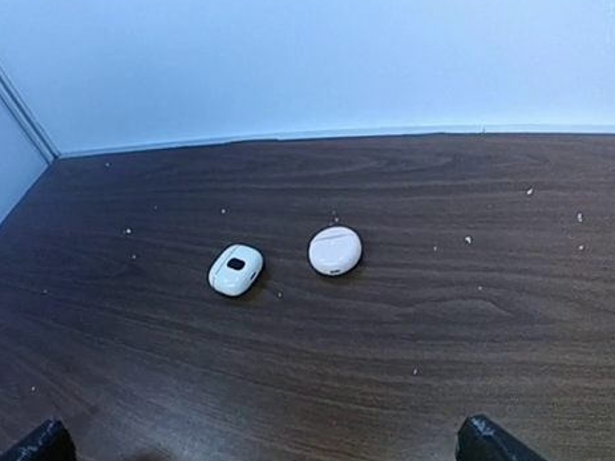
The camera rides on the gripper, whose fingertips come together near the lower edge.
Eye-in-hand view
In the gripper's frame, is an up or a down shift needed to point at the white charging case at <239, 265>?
down

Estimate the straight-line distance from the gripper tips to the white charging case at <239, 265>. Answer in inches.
about 13.4in

